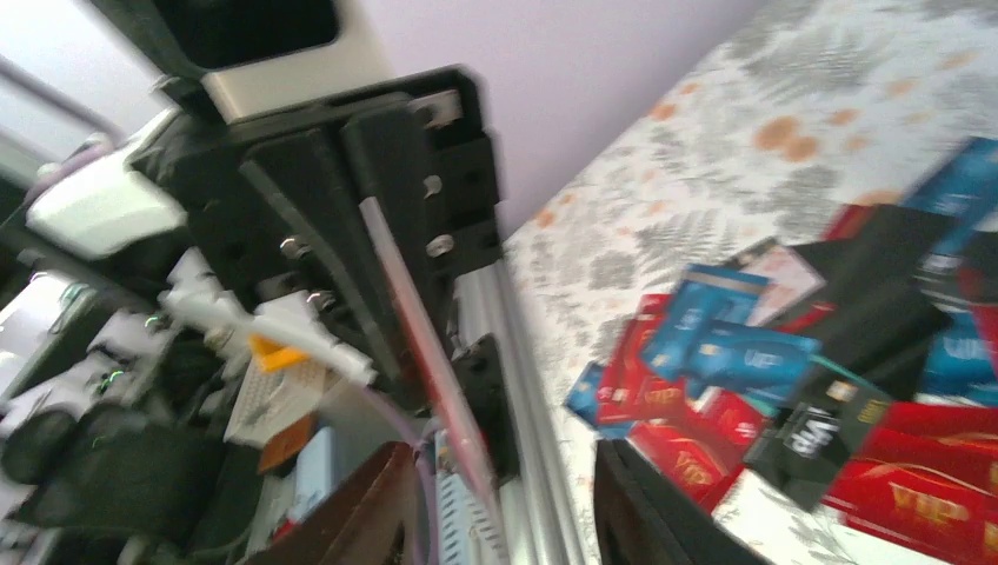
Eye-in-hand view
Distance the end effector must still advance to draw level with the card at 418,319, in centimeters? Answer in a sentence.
Measured along the approach axis, the fingertips are short of the card at 418,319 by 2.3 cm.
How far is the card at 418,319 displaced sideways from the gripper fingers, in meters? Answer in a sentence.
The lateral shift required before the jaws line up with the card at 418,319 is 0.020 m left.
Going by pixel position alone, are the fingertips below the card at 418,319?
Yes.
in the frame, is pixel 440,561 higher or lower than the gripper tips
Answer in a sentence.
Pixel 440,561 is lower in the frame.
